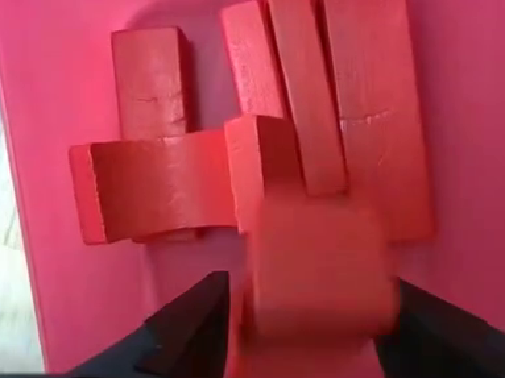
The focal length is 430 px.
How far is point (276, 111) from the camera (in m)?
0.131
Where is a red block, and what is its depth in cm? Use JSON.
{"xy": [364, 4], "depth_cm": 13.9}
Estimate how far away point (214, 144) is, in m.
0.124
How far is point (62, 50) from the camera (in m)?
0.163
